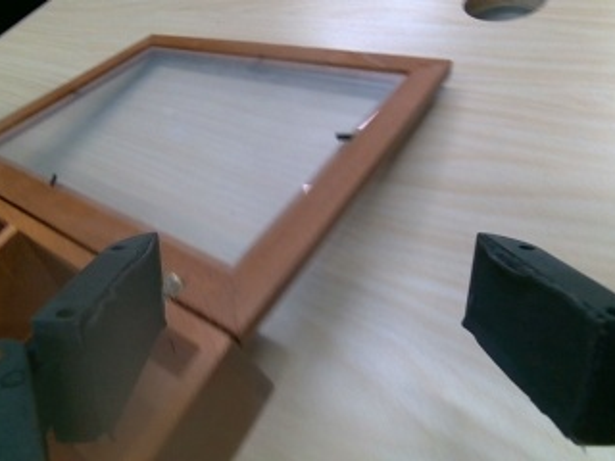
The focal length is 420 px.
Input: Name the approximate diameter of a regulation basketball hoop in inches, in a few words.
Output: 18 inches
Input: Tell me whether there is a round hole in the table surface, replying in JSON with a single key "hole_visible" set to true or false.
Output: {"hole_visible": true}
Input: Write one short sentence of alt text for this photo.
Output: A brown wooden box with a clear-paneled lid lies open on a pale wood-grain table between dark gripper fingers.
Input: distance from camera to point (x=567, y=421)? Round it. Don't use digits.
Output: three inches
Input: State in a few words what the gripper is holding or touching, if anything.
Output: Nothing that can be seen
